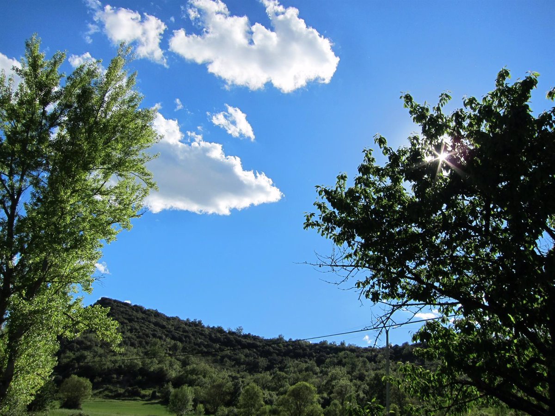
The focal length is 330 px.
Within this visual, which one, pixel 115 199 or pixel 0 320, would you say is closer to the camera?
pixel 0 320

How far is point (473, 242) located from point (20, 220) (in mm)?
12218

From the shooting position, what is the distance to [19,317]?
31.3 feet

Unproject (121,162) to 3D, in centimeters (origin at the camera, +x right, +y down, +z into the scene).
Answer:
(-598, -173, 1253)

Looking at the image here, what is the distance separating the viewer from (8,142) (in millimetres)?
10508

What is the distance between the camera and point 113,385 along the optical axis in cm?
7300

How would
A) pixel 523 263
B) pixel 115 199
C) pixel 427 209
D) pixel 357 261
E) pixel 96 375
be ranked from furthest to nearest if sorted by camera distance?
pixel 96 375, pixel 115 199, pixel 357 261, pixel 427 209, pixel 523 263

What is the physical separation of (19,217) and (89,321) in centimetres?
410

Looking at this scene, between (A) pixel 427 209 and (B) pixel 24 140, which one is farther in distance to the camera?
(B) pixel 24 140

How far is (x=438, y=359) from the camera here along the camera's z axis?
711 cm

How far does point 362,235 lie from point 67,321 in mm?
10515

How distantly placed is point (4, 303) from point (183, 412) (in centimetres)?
5756

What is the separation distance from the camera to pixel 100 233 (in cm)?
1127

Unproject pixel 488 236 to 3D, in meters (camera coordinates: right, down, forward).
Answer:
(3.37, 0.45, 5.21)

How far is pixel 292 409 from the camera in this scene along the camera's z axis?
1886 inches

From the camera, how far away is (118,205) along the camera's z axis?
40.8 ft

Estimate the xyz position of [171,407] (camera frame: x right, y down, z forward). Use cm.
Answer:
(-1827, 3436, 5631)

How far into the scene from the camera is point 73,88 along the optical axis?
11766mm

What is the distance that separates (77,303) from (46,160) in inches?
196

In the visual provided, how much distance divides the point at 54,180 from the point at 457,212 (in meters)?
11.5

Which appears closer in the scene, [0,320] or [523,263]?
[523,263]

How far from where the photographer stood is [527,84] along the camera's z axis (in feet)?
17.0

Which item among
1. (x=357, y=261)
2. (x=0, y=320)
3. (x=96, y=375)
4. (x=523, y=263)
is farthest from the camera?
(x=96, y=375)
